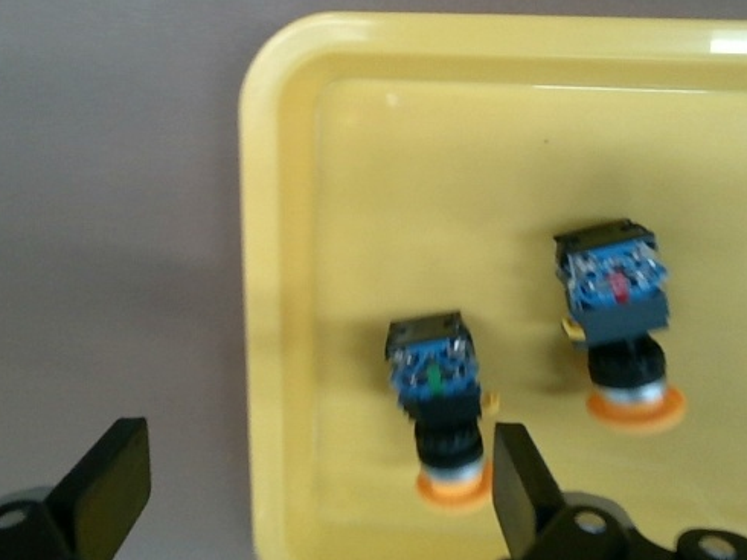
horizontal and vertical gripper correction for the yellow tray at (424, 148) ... 4 cm to the right, 8 cm up.
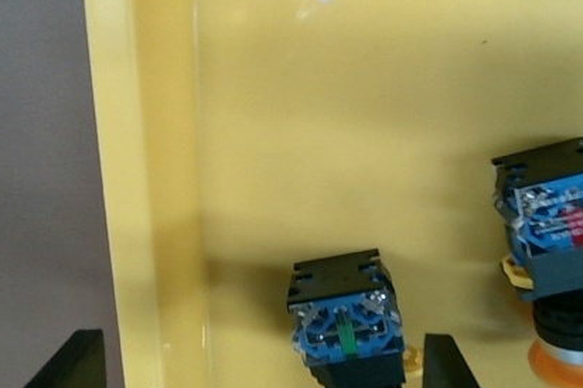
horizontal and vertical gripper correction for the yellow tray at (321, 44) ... 2 cm to the right, 9 cm up.
